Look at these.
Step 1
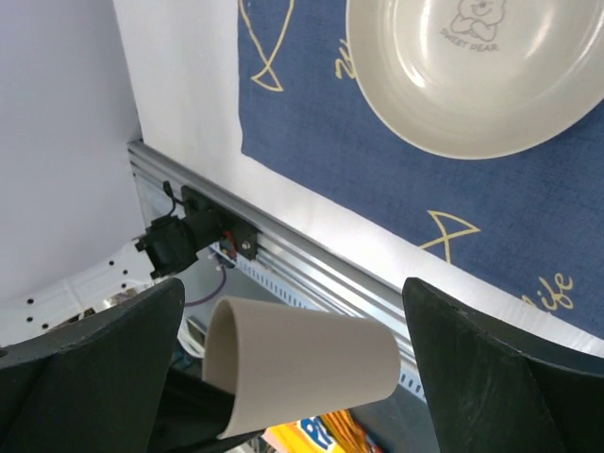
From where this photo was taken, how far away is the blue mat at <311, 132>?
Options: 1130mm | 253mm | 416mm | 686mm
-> 416mm
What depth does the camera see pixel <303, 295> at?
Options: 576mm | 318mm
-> 576mm
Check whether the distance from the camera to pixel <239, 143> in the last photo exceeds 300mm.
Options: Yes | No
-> Yes
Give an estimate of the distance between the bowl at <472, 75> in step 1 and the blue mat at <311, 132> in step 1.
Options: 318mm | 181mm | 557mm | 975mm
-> 181mm
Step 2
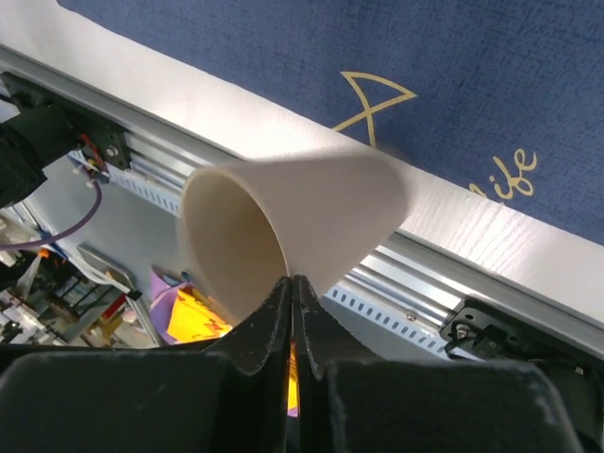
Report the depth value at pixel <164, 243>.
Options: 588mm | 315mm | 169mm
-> 588mm
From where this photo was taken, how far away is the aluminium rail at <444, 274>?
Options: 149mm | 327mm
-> 327mm
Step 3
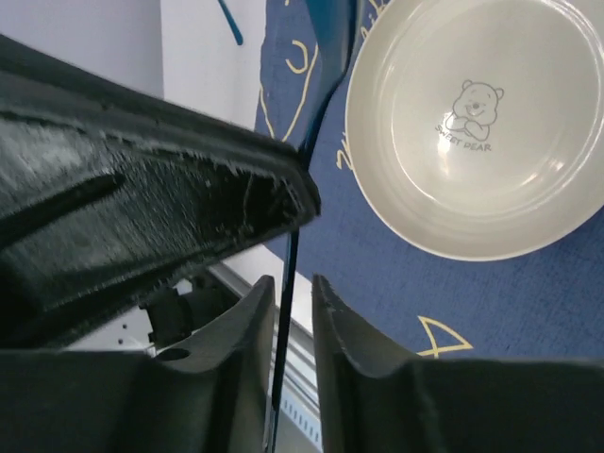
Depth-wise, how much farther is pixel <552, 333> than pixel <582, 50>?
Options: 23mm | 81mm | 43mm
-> 43mm
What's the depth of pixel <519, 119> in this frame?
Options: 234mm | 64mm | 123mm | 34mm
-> 234mm
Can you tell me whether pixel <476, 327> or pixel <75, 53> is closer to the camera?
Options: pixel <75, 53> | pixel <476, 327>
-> pixel <476, 327>
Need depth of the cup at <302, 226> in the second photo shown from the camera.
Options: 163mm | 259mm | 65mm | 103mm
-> 163mm
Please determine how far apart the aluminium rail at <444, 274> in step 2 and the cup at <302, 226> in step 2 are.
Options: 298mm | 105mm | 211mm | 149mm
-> 211mm
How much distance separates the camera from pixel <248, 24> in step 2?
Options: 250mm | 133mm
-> 250mm
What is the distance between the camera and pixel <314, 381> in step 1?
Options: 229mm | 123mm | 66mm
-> 229mm
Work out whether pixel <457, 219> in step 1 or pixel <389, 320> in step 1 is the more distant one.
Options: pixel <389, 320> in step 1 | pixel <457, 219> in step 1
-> pixel <389, 320> in step 1
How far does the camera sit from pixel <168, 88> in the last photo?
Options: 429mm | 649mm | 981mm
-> 649mm
